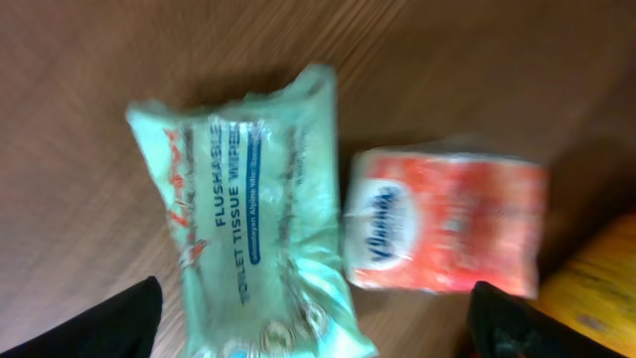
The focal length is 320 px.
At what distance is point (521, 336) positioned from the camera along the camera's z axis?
0.235ft

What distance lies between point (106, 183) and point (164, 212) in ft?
0.094

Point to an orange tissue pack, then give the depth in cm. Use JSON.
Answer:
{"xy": [447, 224], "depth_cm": 12.7}

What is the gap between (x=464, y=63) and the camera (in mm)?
157

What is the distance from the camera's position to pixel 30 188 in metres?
0.141

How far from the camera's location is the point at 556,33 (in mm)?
161

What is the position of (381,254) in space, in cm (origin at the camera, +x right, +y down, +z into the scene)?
(2.6, 3.0, 12.7)

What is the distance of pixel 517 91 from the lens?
0.523ft

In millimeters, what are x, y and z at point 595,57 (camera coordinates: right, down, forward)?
(143, -62, 163)

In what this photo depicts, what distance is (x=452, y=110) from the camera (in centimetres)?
15.6

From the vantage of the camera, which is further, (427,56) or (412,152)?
(427,56)

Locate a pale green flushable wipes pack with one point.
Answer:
(248, 199)

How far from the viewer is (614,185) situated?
0.538 feet

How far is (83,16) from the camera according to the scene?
0.142m

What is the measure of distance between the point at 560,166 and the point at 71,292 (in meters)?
0.240

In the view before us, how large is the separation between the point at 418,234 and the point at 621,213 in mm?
122

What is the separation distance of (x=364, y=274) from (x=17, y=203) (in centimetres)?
15.3

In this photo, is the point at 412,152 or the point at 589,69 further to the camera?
the point at 589,69
